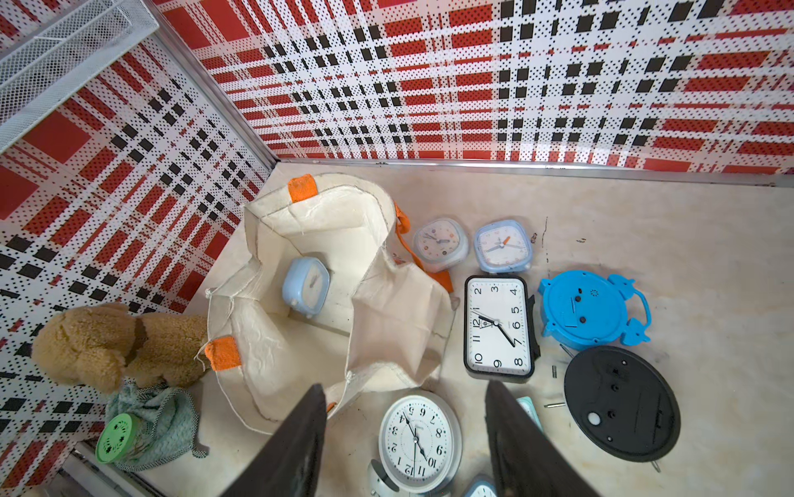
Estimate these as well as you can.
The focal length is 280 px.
What is the vector from the point where the gripper's fingertips close together to the light blue alarm clock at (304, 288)? Camera axes: x right, y up, z backward. Unit: metres. [-0.174, -0.025, -0.412]
